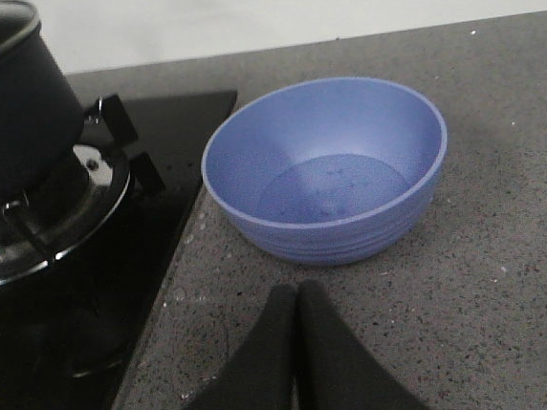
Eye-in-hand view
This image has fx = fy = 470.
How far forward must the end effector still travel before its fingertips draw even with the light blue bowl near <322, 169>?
About 23.5 cm
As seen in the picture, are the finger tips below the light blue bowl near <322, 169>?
Yes
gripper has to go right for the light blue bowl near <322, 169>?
Yes
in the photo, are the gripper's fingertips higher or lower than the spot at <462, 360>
Higher
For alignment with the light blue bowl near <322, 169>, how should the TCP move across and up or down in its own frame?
Right by 2.0 cm and down by 3.7 cm
